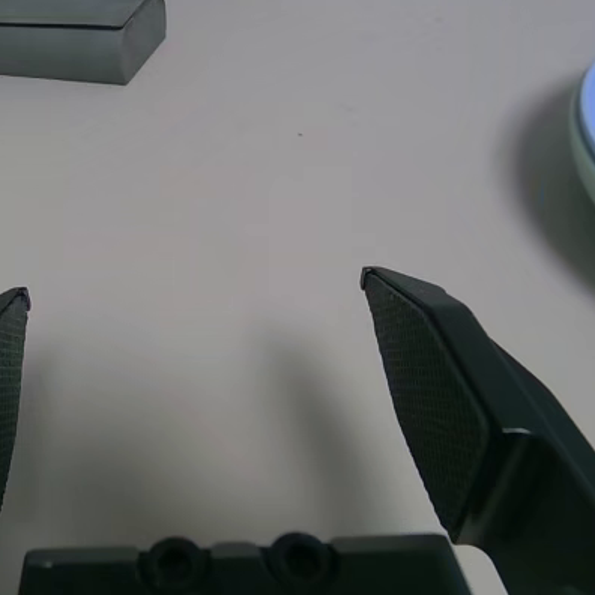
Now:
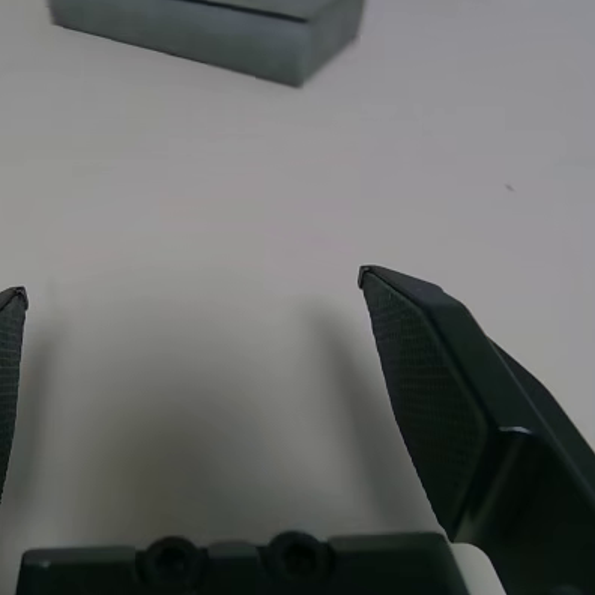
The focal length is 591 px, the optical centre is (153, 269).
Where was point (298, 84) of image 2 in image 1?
[123, 83]
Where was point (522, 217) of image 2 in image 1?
[311, 153]
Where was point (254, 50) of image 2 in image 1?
[81, 60]
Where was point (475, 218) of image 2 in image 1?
[278, 161]
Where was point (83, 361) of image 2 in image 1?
hidden
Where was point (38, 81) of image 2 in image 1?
out of view
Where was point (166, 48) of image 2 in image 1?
[4, 71]
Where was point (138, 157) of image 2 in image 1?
[2, 167]
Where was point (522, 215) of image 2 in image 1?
[311, 152]
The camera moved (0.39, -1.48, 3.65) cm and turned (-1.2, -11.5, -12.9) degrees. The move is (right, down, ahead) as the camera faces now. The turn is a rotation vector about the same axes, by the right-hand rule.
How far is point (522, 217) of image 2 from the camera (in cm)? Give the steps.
Match in image 1: (311, 153)
Lens distortion: small
Corrected for the turn = (311, 153) rotated by (1.2, 11.5, 12.9) degrees = (473, 186)
Shift in x = 473 − 522 = -49 px
Pixels from centre = 473 − 153 = 320 px
Depth = (focal length × move right − pixels from centre × move ahead) / shift = (591 × 0.39 − 320 × 3.65) / (-49) = (230.49 − 1168) / (-49) = -937.51 / (-49) = 19.1 cm
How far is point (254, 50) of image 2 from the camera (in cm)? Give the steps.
Match in image 1: (81, 60)
Lens distortion: small
Corrected for the turn = (81, 60) rotated by (1.2, 11.5, 12.9) degrees = (249, 48)
Shift in x = 249 − 254 = -5 px, too small to triangulate
Estimated depth ≈ 25.8 cm
